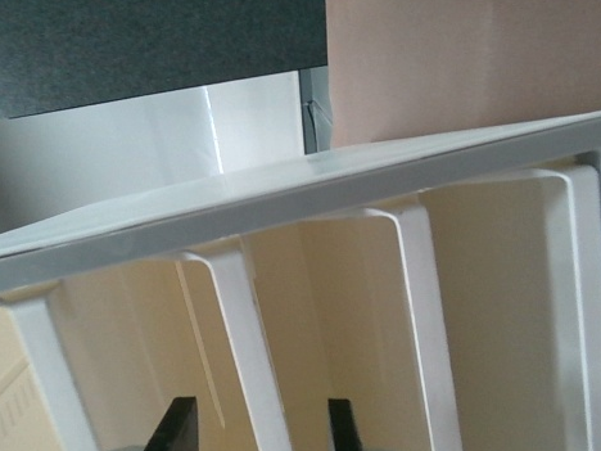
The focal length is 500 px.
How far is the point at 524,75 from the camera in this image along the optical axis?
253 mm

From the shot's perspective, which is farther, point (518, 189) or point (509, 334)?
point (509, 334)

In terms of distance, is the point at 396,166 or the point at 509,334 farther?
the point at 509,334

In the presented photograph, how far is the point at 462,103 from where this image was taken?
316 millimetres

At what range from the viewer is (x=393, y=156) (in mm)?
189

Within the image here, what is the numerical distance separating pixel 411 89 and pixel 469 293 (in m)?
0.18

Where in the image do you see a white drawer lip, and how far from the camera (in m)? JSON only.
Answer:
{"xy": [256, 392], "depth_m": 0.174}

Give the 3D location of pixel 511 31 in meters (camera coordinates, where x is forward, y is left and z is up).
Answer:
(0.257, -0.106, 0.097)

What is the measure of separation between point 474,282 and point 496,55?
0.12m

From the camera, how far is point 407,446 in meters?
0.23

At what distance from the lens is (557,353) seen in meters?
0.22

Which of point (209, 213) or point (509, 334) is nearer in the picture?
point (209, 213)

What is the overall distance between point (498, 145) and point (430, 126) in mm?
202

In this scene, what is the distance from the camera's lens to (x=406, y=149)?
214mm

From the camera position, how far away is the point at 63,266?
0.15 metres

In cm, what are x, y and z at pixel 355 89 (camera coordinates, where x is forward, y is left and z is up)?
(52.3, -5.6, 14.0)

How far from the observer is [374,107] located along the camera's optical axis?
1.570 ft

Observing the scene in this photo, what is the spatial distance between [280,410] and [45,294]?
9.1 cm
